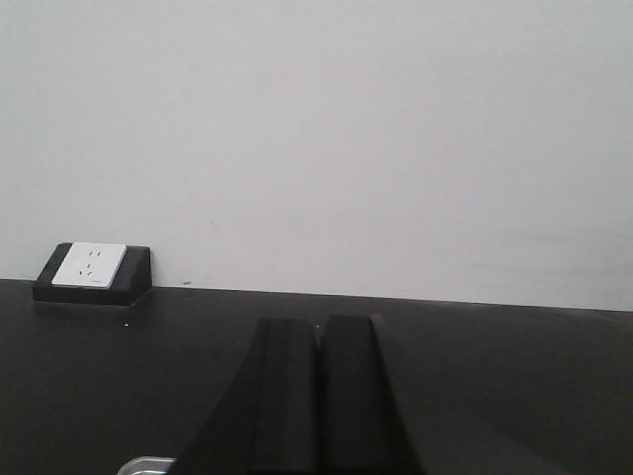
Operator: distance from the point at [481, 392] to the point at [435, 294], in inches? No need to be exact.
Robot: 11 in
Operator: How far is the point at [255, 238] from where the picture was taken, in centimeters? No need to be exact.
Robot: 81 cm
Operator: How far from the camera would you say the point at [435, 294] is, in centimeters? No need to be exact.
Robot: 82 cm
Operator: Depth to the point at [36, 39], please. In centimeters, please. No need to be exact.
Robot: 77 cm
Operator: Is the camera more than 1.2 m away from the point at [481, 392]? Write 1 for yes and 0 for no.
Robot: 0
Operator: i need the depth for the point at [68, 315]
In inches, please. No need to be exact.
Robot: 28 in
